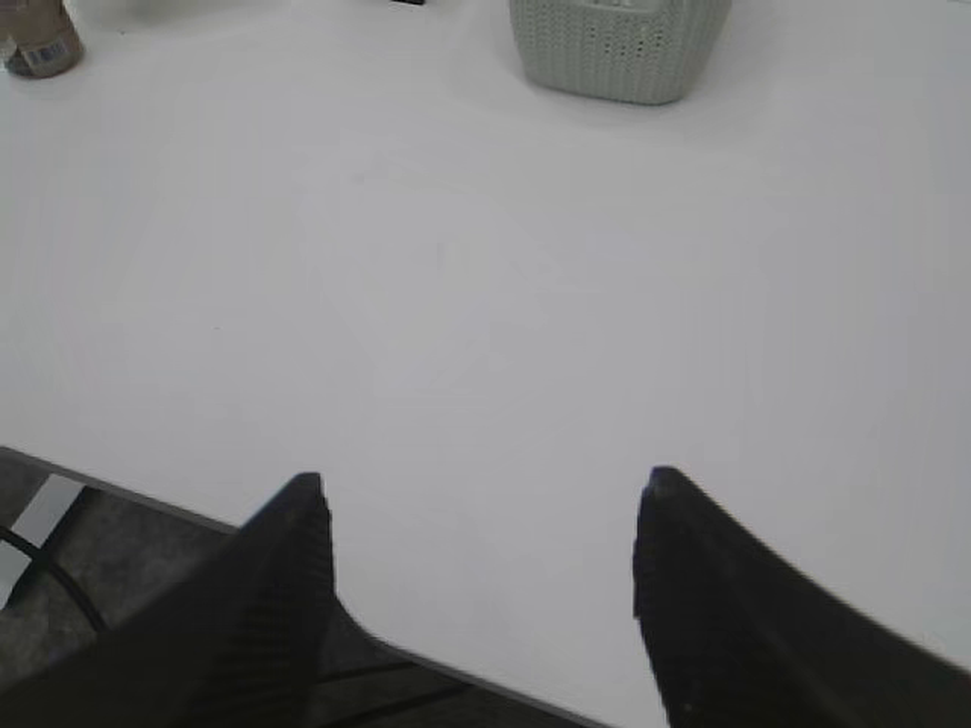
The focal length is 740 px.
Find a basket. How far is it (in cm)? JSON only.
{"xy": [615, 43], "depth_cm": 48.1}
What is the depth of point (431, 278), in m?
0.431
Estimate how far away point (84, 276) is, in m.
0.442
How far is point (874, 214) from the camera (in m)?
0.451
